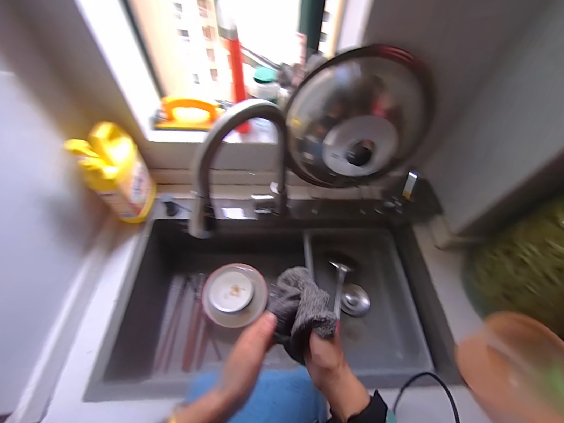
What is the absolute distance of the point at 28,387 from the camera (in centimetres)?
40.8

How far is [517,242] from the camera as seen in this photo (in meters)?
0.45

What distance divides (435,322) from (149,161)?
2.646ft

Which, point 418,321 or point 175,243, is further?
point 175,243

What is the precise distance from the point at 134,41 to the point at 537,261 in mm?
882

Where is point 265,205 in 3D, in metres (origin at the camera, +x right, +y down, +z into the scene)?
(-0.042, -0.016, 0.643)

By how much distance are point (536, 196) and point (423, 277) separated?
0.930 ft

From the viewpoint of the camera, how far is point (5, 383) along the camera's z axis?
1.249ft

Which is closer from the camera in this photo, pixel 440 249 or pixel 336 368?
pixel 336 368

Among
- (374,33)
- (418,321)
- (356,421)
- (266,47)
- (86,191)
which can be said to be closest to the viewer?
(356,421)

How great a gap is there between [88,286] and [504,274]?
2.761 feet

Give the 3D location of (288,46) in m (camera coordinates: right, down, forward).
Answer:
(0.027, -0.679, 1.009)

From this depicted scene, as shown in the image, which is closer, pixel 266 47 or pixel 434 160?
pixel 434 160

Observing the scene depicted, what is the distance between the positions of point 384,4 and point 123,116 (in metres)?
0.63

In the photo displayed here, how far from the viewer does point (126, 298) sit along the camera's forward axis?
0.54 metres

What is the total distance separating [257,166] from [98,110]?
16.74 inches

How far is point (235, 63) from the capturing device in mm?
523

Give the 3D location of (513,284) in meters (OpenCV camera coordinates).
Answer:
(0.427, 0.134, 0.453)

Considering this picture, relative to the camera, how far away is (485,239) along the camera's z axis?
53.2 cm

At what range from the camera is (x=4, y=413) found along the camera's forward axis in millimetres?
379

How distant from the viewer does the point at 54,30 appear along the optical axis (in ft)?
1.46

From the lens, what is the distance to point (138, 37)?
1.796 ft

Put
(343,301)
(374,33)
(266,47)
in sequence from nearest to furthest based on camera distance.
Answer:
1. (374,33)
2. (343,301)
3. (266,47)
